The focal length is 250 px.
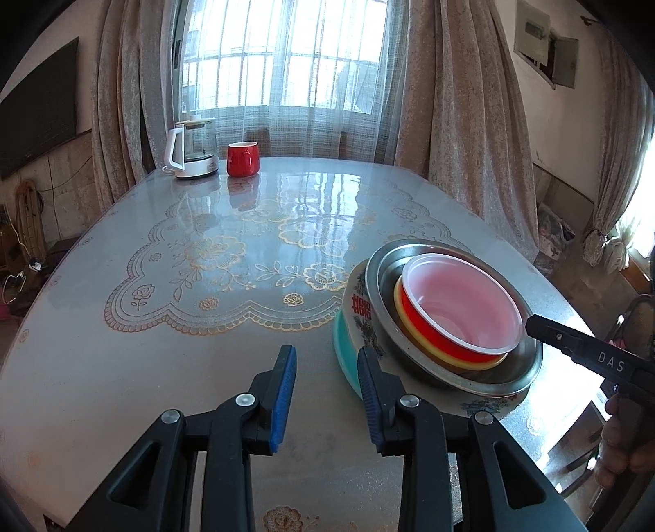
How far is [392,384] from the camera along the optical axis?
87 mm

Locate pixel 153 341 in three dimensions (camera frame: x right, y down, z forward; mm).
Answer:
(-170, 55, 202)

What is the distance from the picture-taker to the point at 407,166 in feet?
3.312

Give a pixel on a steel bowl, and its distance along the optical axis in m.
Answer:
(381, 287), 0.188 m

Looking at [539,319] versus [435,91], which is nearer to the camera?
[539,319]

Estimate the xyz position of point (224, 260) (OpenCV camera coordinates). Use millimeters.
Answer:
(-134, -34, 314)

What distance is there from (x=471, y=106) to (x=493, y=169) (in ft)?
1.153

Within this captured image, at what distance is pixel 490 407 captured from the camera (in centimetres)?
13.6

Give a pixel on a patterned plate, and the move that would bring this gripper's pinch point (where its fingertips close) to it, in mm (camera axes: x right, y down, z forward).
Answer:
(356, 303), offset (26, -20, 72)

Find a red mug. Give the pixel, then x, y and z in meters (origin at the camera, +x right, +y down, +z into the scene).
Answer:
(242, 158), at (-0.206, -0.318, 0.549)

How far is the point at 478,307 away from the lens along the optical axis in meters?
0.212

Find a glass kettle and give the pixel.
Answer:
[193, 149]

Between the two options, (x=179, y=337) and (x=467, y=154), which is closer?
(x=179, y=337)

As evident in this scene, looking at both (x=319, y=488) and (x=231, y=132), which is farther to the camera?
(x=231, y=132)

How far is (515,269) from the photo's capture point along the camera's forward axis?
39.6 centimetres

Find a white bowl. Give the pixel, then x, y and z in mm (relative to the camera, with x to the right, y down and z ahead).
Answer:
(463, 307), at (138, 22, 225)

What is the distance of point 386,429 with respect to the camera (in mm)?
67

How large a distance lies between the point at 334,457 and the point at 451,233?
1.526ft

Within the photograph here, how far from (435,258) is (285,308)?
0.520 feet

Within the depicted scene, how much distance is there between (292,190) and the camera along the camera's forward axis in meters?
0.532

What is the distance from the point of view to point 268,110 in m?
0.900

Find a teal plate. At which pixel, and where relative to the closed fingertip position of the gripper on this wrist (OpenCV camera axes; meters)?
(342,348), offset (0.015, 0.019, 0.080)

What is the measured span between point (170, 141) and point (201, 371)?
1.907 ft
